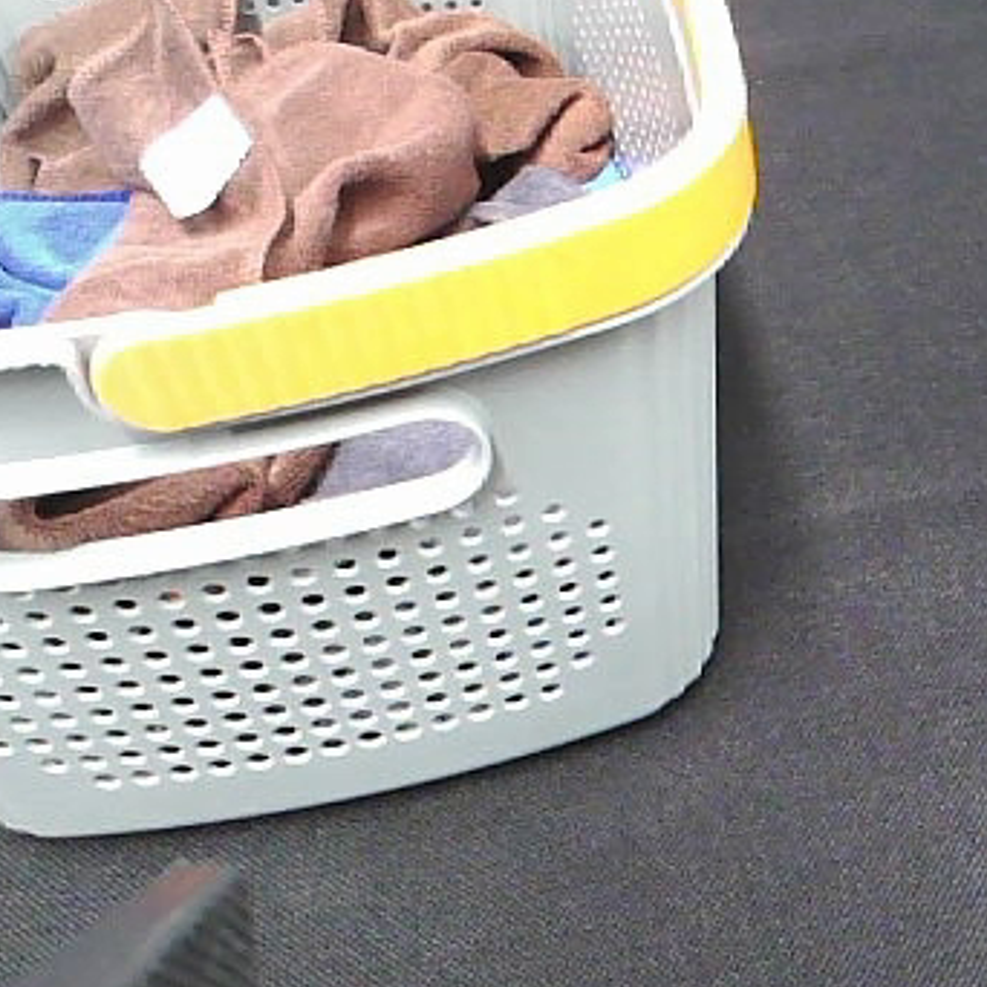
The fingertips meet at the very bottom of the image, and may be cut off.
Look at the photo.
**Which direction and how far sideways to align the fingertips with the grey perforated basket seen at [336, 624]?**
Left: 82 mm.

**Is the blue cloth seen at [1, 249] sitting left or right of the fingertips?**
Left.

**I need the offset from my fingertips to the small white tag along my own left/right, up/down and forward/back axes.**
Left: 139 mm, up: 39 mm, forward: 359 mm.

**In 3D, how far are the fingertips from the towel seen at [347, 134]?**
432 mm.

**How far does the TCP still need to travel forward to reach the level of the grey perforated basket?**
232 mm.

